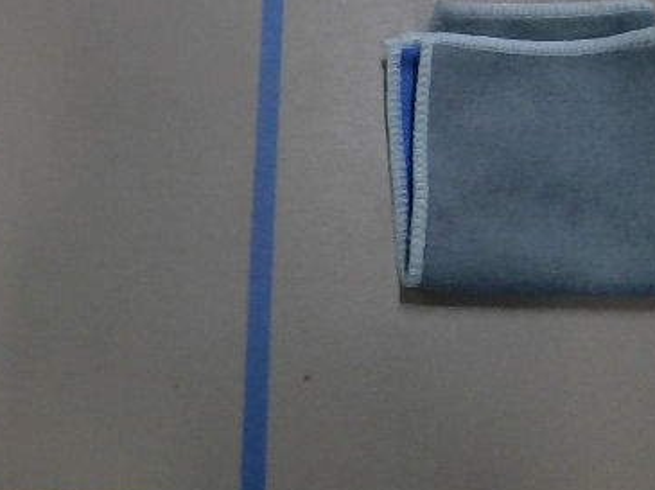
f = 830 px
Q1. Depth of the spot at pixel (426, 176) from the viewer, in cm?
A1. I'd estimate 35.1 centimetres.

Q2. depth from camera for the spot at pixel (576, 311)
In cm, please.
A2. I'd estimate 34.9 centimetres.

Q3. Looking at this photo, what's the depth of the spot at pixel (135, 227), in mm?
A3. The spot at pixel (135, 227) sits about 357 millimetres away.

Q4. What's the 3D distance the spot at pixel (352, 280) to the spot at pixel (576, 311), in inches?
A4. That's roughly 3.6 inches.

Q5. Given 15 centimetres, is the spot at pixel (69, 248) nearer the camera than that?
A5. No

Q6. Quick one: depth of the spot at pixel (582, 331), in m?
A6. The spot at pixel (582, 331) sits about 0.347 metres away.

